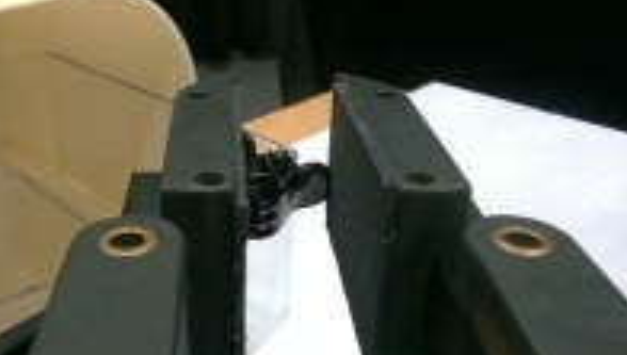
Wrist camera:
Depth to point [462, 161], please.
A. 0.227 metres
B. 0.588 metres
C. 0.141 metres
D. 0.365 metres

B. 0.588 metres

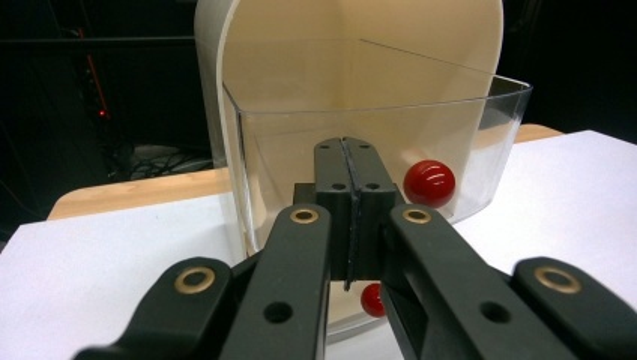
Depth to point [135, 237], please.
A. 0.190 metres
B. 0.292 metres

B. 0.292 metres

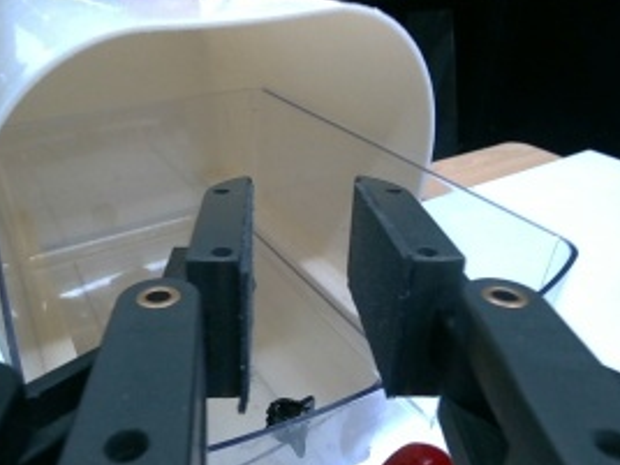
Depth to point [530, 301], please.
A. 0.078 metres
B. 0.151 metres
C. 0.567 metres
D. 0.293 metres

A. 0.078 metres

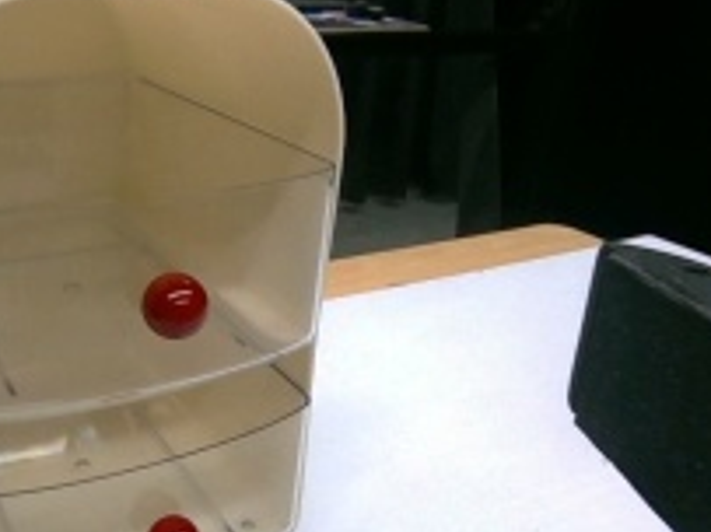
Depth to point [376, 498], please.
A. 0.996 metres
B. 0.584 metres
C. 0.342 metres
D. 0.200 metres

C. 0.342 metres

